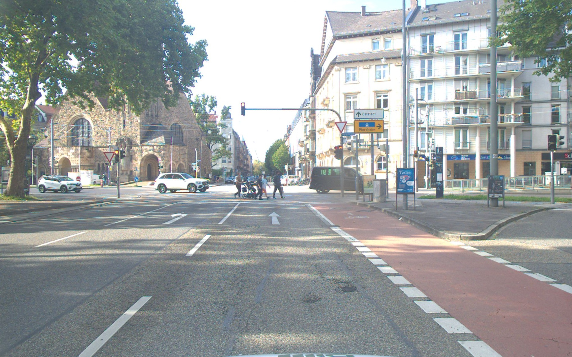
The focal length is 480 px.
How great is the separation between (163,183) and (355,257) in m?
33.8

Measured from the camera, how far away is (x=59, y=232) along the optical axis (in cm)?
1325

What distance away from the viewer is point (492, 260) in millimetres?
8473

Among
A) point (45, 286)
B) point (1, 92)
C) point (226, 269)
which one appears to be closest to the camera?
point (45, 286)

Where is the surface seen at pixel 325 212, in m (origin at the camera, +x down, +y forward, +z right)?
(1.40, 19.00, 1.36)

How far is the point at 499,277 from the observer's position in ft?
23.5

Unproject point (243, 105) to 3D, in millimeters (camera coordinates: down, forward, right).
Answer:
(-4504, 32453, -3165)

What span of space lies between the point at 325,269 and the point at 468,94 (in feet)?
176

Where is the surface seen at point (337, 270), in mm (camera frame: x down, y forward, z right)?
(1429, 7590, 738)

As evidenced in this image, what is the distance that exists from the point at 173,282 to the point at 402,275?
3.38 meters

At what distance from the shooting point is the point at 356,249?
9768mm

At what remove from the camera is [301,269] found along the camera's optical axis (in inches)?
305

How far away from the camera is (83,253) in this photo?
9178 millimetres

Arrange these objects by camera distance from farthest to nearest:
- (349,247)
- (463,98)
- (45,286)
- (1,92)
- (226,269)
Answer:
(463,98), (1,92), (349,247), (226,269), (45,286)

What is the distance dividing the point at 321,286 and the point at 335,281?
42cm

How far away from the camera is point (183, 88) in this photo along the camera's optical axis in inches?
1240

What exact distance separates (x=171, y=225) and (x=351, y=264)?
7601 millimetres

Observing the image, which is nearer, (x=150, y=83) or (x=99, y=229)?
(x=99, y=229)

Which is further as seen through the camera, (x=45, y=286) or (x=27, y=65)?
(x=27, y=65)

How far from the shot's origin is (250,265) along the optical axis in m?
8.06

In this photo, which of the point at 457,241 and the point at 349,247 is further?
the point at 457,241

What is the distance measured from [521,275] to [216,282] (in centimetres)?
458

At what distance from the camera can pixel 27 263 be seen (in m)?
8.30
